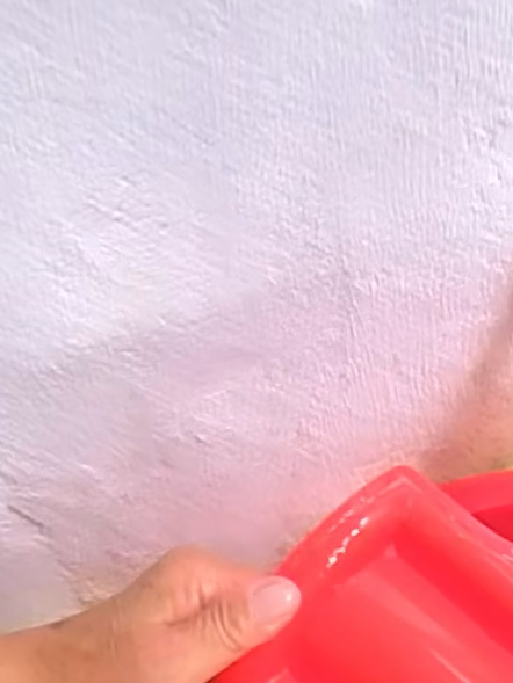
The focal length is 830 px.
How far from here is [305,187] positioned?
458mm

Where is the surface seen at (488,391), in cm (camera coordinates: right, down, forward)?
(18.2, 3.9, 63.6)

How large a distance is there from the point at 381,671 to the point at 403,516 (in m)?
0.064

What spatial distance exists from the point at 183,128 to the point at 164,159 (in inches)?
0.75

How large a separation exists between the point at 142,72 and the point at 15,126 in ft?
0.199

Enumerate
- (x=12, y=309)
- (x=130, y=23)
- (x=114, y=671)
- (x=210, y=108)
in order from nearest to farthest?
(x=114, y=671) → (x=130, y=23) → (x=210, y=108) → (x=12, y=309)

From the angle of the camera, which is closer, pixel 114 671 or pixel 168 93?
pixel 114 671

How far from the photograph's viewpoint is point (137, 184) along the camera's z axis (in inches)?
17.08

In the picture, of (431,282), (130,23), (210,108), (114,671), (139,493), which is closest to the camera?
(114,671)

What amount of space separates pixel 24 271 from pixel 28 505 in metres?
0.201

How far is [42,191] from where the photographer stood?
0.423 meters

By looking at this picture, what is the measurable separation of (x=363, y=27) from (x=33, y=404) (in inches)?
11.27

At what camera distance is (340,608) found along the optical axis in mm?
324

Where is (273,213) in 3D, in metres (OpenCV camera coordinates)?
(0.010, -0.068, 0.467)

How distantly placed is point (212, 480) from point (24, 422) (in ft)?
0.492

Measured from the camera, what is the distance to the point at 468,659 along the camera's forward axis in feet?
1.009

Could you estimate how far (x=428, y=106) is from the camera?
0.442 m

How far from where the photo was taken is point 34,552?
0.615 meters

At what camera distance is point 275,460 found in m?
0.620

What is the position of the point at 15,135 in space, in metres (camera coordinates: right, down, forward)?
(-0.104, -0.089, 0.396)

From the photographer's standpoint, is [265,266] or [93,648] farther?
[265,266]

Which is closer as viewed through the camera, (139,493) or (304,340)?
(304,340)

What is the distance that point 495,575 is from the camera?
30.8 centimetres
